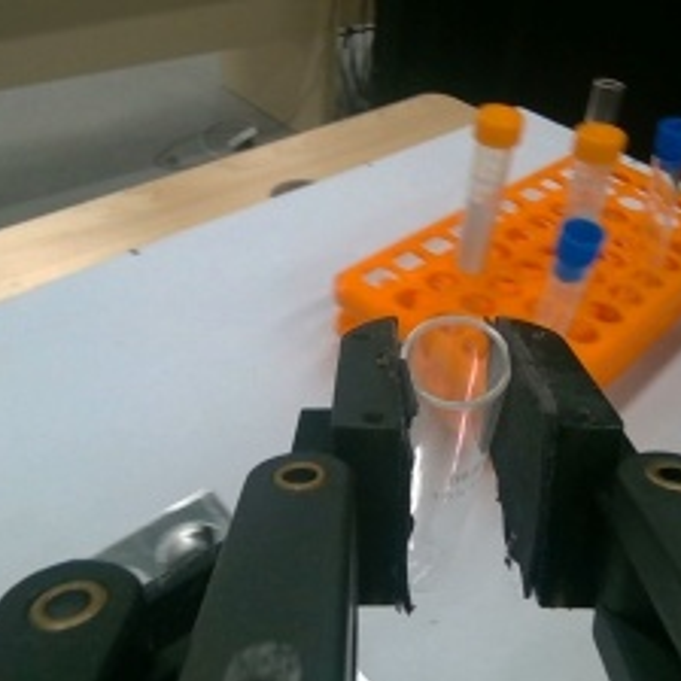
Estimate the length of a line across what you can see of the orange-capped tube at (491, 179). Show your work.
True span ≈ 8.1 cm
Opposite edges: (479, 270), (501, 105)
Apparent span = √((501 − 479)² + (270 − 105)²) = 166 px
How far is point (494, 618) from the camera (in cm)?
25.7
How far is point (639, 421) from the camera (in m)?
0.339
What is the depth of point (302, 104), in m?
1.945
